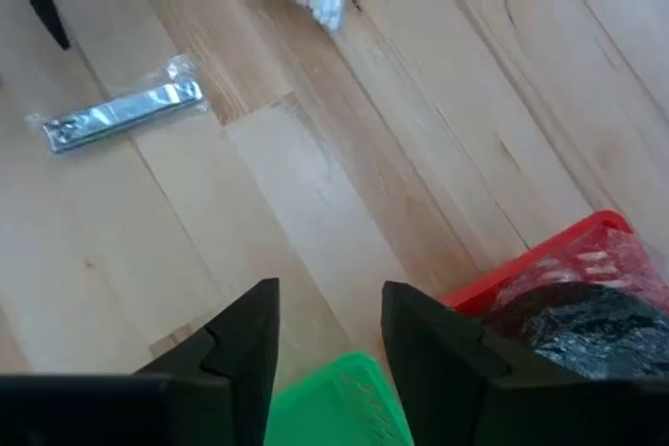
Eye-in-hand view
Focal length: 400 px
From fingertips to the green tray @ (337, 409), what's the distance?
About 11.3 cm straight-line.

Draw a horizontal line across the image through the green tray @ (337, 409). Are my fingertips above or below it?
In the image, the fingertips are above the green tray @ (337, 409).

